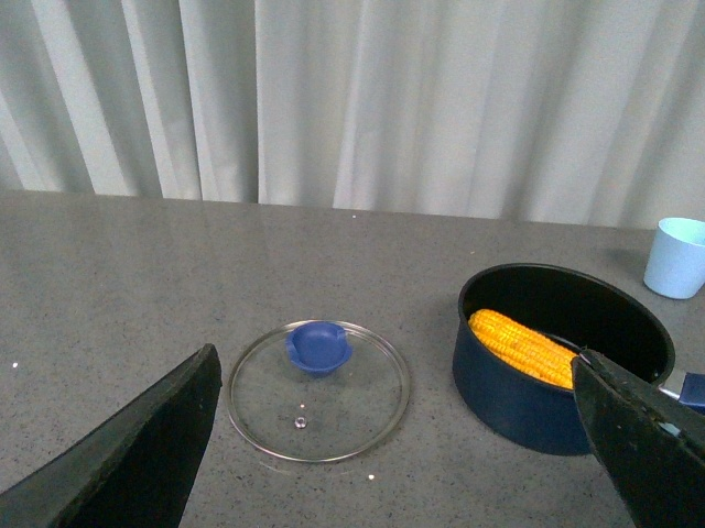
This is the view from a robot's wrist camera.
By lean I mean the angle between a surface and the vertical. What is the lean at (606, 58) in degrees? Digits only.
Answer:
2
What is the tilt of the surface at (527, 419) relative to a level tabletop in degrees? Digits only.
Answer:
82
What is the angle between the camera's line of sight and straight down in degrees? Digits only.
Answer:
59
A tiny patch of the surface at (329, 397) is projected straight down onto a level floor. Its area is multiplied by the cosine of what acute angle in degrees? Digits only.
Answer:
1
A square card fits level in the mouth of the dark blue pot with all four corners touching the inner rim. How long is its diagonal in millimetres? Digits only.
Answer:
154
